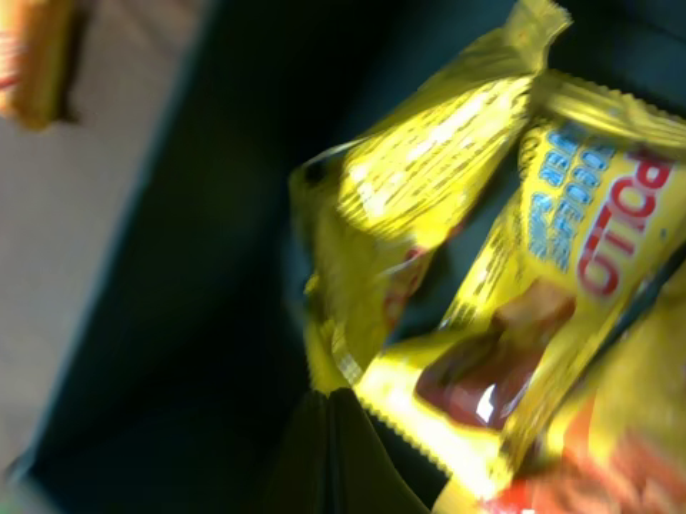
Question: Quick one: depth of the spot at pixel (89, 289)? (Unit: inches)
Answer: 8.3 in

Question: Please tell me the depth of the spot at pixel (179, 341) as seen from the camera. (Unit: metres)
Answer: 0.146 m

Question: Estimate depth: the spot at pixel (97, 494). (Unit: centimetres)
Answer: 12.0 cm

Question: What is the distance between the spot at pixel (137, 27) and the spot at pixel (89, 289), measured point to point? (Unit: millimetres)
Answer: 117 mm

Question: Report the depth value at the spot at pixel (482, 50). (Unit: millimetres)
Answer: 102 mm

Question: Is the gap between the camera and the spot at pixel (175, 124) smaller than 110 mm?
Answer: yes

